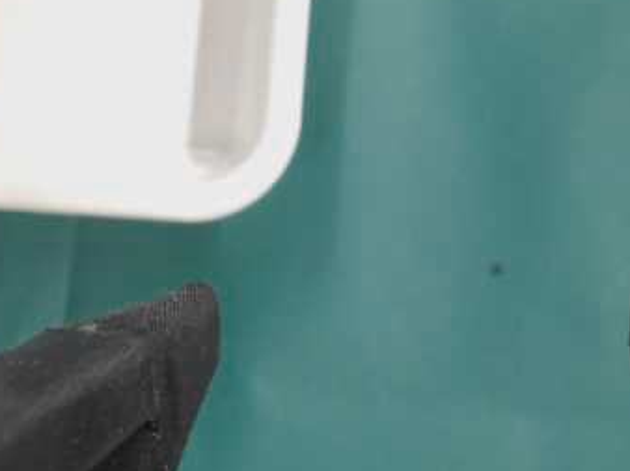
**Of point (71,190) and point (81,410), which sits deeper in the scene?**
point (71,190)

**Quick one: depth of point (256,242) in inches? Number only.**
15.4

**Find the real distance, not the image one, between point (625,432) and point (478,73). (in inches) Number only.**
5.0

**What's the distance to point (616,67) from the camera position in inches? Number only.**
15.2

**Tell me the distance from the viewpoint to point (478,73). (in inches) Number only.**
15.4

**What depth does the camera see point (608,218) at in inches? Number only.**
15.0

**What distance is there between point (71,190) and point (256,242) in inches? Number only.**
2.5

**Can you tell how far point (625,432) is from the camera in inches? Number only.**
14.7

